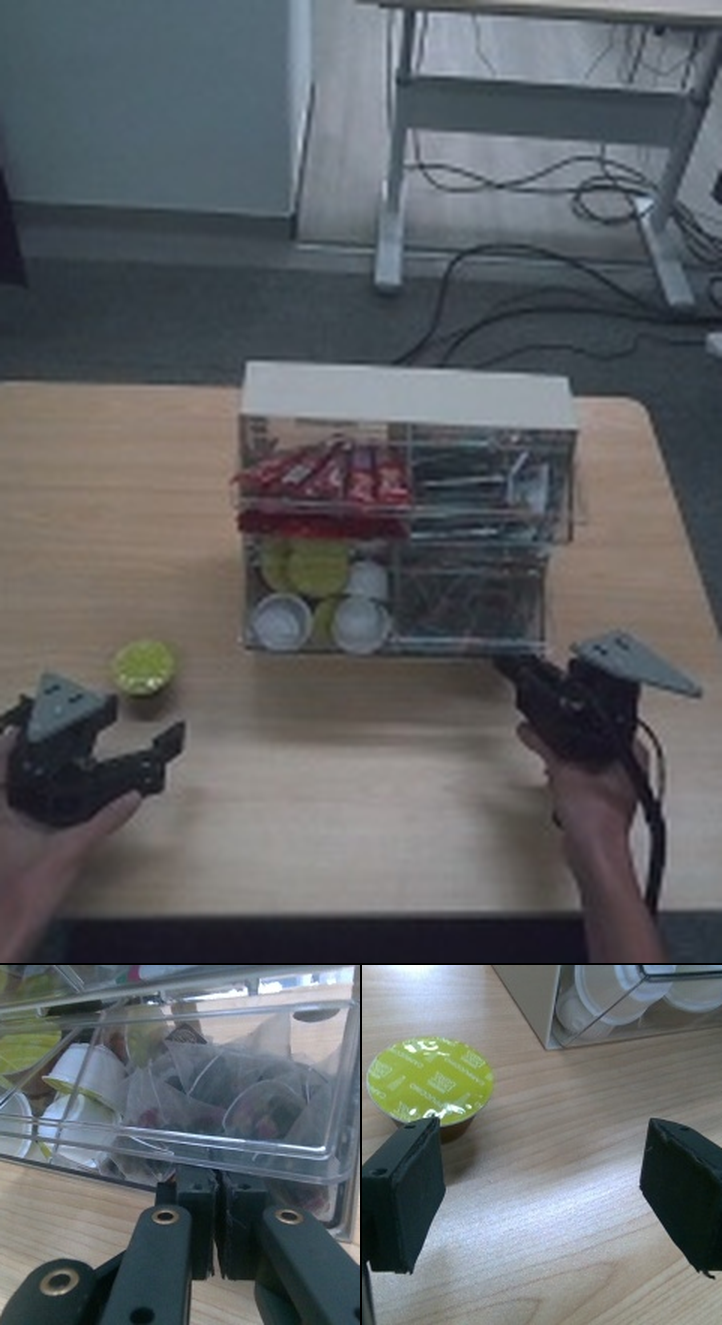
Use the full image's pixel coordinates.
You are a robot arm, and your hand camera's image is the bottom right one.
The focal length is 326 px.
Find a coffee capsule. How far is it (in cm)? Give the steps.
Pixel: (430, 1085)
Edge pixels: (377, 1056), (481, 1107)
Apparent span = sqrt((481 - 377)^2 + (1107 - 1056)^2) = 116 px
True span: about 5.1 cm
Depth = focal length * true span / apparent span = 326 * 5.1 / 116 = 14.3 cm
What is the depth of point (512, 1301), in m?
0.129
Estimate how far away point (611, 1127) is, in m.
0.191
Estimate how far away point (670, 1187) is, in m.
0.091
